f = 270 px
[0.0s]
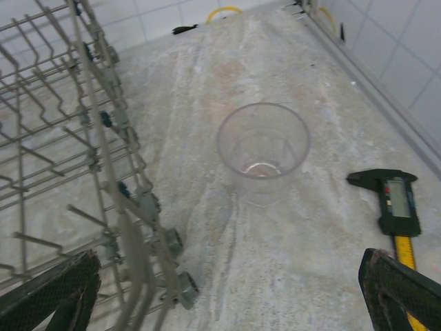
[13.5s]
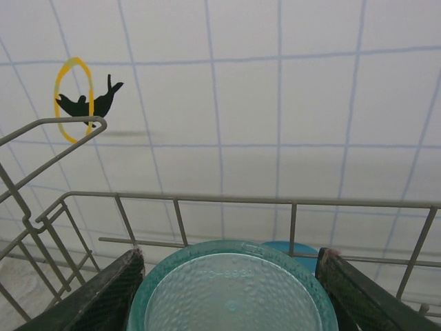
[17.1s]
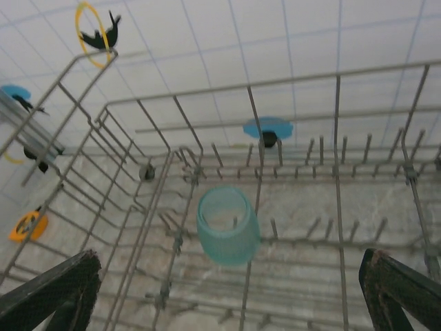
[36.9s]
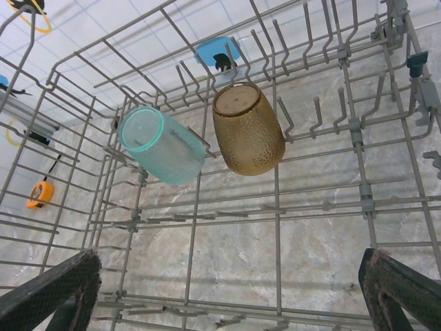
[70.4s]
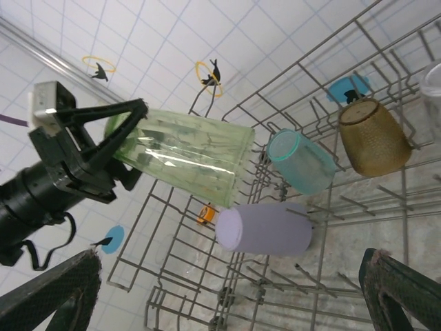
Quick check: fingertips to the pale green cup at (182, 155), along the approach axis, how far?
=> Something like 14.4 cm.
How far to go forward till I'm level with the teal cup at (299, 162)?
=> Close to 28.1 cm.
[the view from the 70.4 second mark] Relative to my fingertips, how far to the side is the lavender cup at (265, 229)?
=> 5.2 cm right.
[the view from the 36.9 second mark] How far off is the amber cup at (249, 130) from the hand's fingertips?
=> roughly 17.6 cm
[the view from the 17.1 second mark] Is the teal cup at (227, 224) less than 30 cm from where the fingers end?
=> yes
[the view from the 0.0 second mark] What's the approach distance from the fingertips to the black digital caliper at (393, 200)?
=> Approximately 16.3 cm.
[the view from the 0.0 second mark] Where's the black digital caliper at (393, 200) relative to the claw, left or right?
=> right
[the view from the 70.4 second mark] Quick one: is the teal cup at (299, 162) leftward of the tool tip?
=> no
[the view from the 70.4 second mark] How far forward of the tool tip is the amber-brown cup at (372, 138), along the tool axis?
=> Around 22.7 cm forward.
